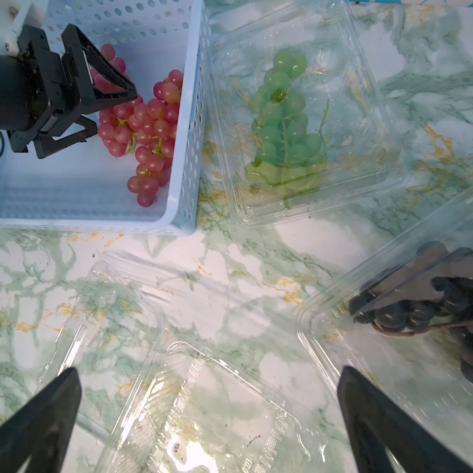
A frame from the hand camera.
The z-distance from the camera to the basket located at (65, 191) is 346 millimeters.
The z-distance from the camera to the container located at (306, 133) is 247 millimeters.
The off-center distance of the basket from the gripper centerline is 182 millimeters left.
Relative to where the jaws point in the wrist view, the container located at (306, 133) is 54 millimeters up.
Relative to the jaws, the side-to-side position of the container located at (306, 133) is 96 millimeters right.
